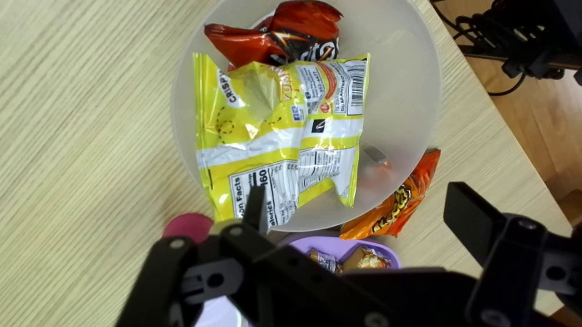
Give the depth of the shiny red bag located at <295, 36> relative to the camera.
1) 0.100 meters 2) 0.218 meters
2)
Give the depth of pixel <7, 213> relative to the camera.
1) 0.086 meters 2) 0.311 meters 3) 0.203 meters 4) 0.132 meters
2)
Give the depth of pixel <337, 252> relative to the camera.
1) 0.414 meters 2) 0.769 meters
1)
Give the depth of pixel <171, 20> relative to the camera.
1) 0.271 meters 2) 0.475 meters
1)
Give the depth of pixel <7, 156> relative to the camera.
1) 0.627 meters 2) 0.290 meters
2)
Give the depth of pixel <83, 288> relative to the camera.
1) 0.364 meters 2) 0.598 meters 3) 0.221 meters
1)
